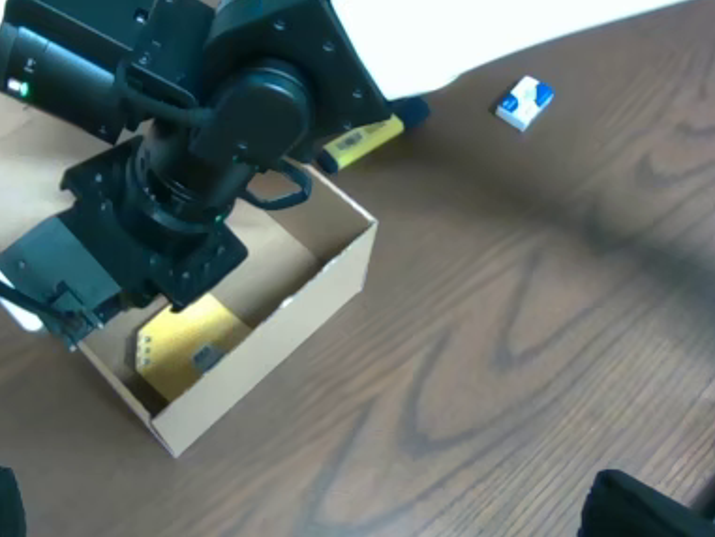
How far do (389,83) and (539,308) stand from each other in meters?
0.321

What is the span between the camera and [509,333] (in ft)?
1.592

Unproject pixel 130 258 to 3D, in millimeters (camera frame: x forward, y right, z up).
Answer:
(317, -122, 6)

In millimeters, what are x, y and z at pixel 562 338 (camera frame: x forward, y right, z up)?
(487, 157, -55)

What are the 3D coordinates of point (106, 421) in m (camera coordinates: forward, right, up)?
(0.416, -0.180, -0.109)

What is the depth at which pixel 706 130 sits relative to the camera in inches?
24.03

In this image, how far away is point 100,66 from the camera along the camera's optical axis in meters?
0.240

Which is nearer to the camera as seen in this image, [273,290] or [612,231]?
[273,290]

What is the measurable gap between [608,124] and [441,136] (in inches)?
6.35

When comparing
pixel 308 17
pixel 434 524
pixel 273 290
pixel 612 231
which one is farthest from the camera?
pixel 612 231

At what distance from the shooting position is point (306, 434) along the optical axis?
1.406ft

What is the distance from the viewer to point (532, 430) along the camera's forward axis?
0.449m

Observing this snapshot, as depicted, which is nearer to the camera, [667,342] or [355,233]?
[355,233]

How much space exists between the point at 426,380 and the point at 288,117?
0.930ft

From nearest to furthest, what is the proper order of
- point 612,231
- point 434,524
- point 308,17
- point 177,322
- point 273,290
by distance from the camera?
point 308,17, point 434,524, point 177,322, point 273,290, point 612,231

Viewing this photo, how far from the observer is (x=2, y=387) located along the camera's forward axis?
42.0 centimetres

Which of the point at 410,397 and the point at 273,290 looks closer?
the point at 410,397

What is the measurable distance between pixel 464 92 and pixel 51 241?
1.409 ft

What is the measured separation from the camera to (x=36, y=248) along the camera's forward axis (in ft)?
0.967

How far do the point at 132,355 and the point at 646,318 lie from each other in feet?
1.321

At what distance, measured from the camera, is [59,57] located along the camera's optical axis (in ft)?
0.772

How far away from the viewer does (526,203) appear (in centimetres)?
54.8

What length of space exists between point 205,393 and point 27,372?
6.24 inches
